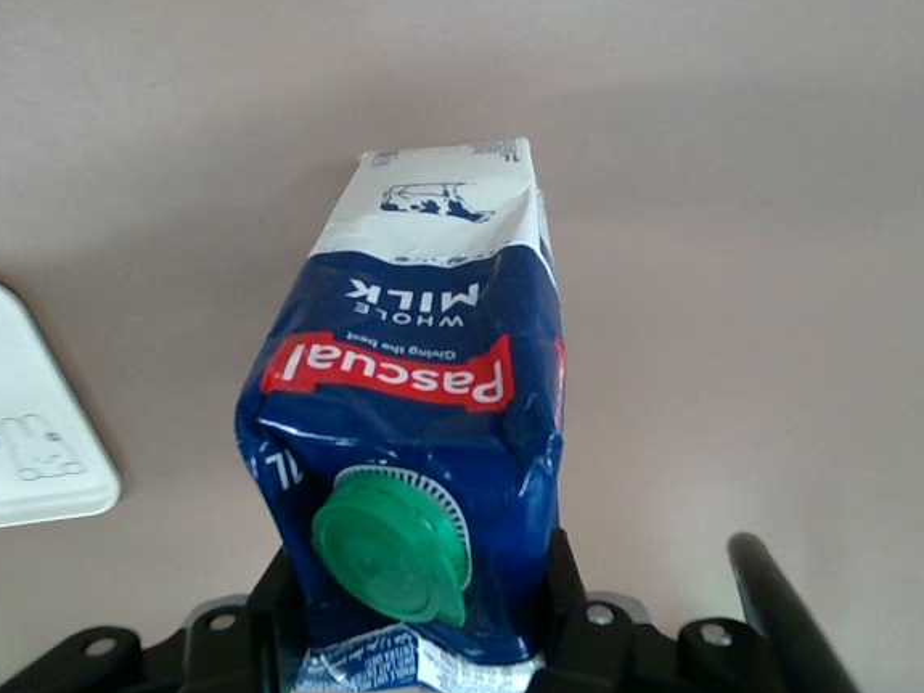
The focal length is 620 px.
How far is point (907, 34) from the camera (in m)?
0.348
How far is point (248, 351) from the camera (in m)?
0.458
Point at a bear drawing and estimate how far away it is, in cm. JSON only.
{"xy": [13, 423], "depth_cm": 48.9}
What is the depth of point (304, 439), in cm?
12.4
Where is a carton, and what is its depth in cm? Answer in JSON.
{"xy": [415, 360], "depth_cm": 14.3}
